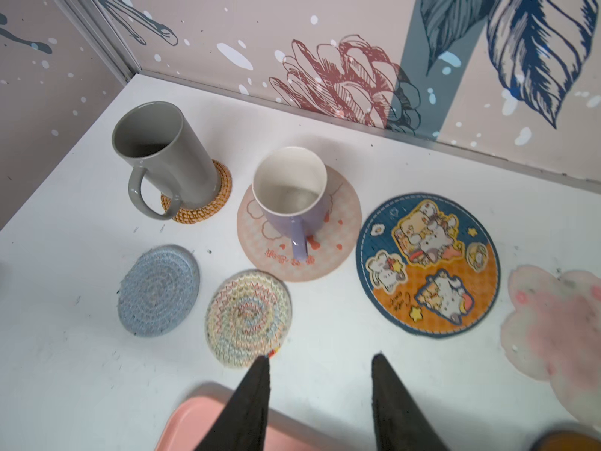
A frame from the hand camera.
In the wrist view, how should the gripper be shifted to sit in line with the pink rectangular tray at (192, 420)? About 5.5 in to the left and 8.4 in down.
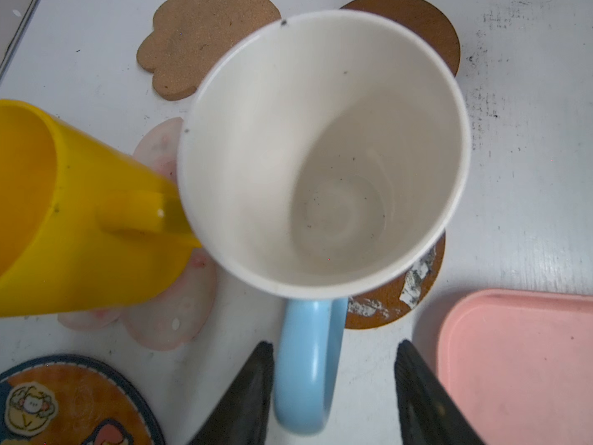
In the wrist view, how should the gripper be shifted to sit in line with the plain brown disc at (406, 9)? About 2.3 in to the right and 4.3 in up.
